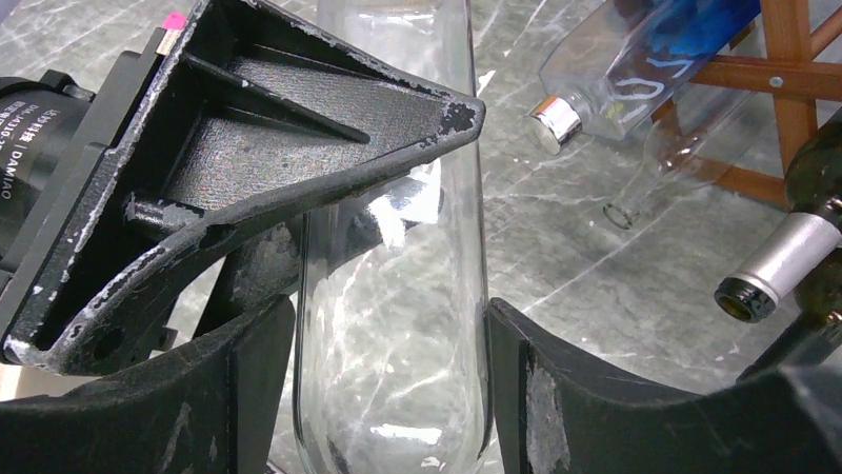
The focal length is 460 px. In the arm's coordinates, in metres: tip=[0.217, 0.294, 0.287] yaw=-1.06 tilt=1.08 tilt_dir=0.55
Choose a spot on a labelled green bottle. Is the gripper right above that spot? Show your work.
Labelled green bottle: pixel (809, 339)
Going straight down, the gripper lands at: (386, 308)
Offset right in the picture ≈ 0.280 m
Offset up in the picture ≈ -0.006 m
Picture right, in the arm's axes = (cos(yaw), sin(yaw)) = (cos(-1.06), sin(-1.06)) = (0.489, -0.872)
Picture up, in the arm's axes = (-sin(yaw), cos(yaw)) = (0.872, 0.489)
Move = offset right × picture right + offset up × picture up = 0.280 × (0.489, -0.872) + (-0.006) × (0.872, 0.489) = (0.132, -0.247) m
New position = tip + move = (0.217, 0.294) + (0.132, -0.247) = (0.349, 0.047) m
Distance to move = √(0.132² + (-0.247)²) = 0.280 m
Lined up (within 0.02 m)? 0.280 ≥ 0.02, so no
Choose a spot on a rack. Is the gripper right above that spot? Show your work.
Rack: pixel (784, 74)
Going straight down, the gripper lands at: (386, 308)
Offset right in the picture ≈ 0.232 m
Offset up in the picture ≈ 0.153 m
Picture right, in the arm's axes = (cos(yaw), sin(yaw)) = (cos(-1.06), sin(-1.06)) = (0.489, -0.872)
Picture up, in the arm's axes = (-sin(yaw), cos(yaw)) = (0.872, 0.489)
Move = offset right × picture right + offset up × picture up = 0.232 × (0.489, -0.872) + 0.153 × (0.872, 0.489) = (0.247, -0.127) m
New position = tip + move = (0.217, 0.294) + (0.247, -0.127) = (0.464, 0.167) m
Distance to move = √(0.247² + (-0.127)²) = 0.278 m
Lined up (within 0.02 m)? 0.278 ≥ 0.02, so no
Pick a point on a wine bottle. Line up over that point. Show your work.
Wine bottle: pixel (806, 237)
Going straight down, the gripper lands at: (386, 308)
Offset right in the picture ≈ 0.230 m
Offset up in the picture ≈ 0.050 m
Picture right, in the arm's axes = (cos(yaw), sin(yaw)) = (cos(-1.06), sin(-1.06)) = (0.489, -0.872)
Picture up, in the arm's axes = (-sin(yaw), cos(yaw)) = (0.872, 0.489)
Move = offset right × picture right + offset up × picture up = 0.230 × (0.489, -0.872) + 0.050 × (0.872, 0.489) = (0.156, -0.176) m
New position = tip + move = (0.217, 0.294) + (0.156, -0.176) = (0.373, 0.118) m
Distance to move = √(0.156² + (-0.176)²) = 0.235 m
Lined up before moving (within 0.02 m)? 0.235 ≥ 0.02, so no
